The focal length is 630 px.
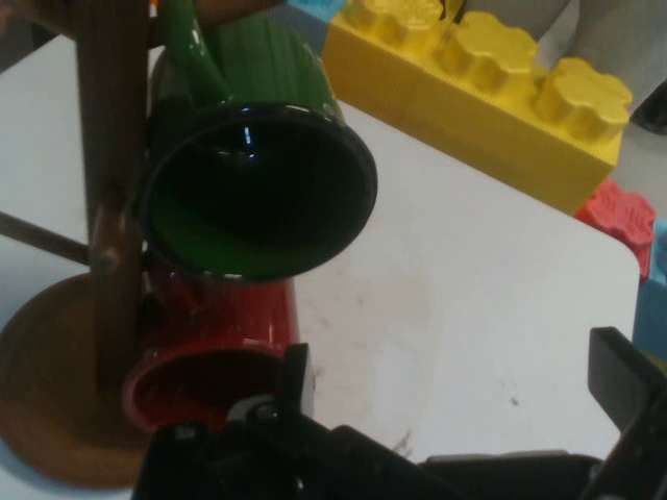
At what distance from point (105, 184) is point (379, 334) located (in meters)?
0.28

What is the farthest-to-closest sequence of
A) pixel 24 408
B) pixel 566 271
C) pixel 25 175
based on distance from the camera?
1. pixel 566 271
2. pixel 25 175
3. pixel 24 408

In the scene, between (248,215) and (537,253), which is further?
(537,253)

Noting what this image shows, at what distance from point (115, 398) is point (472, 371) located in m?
0.26

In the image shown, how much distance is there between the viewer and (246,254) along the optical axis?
0.27 m

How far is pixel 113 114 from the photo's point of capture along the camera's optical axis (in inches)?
8.68

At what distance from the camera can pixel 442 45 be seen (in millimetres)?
930

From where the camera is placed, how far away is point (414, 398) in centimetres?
45.6

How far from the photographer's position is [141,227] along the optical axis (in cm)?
23.4

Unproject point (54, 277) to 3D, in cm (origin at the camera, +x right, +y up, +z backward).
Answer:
(-19.4, -2.0, -44.0)

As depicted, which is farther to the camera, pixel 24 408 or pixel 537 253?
pixel 537 253

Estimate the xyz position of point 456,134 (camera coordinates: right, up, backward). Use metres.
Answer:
(0.179, 0.168, -0.923)

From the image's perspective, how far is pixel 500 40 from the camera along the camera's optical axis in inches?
35.16

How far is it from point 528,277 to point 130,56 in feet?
1.43

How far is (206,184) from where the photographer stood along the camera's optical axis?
294mm

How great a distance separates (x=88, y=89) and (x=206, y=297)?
135 millimetres

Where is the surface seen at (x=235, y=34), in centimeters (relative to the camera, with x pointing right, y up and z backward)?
(-3.8, 8.3, -24.4)

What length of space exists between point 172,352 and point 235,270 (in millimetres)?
66

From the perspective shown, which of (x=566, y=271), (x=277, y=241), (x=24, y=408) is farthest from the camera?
(x=566, y=271)

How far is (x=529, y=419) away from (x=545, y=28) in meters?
0.74

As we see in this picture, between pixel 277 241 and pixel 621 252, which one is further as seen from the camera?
pixel 621 252

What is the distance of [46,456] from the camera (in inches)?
14.13

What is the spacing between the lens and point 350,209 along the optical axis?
258 mm
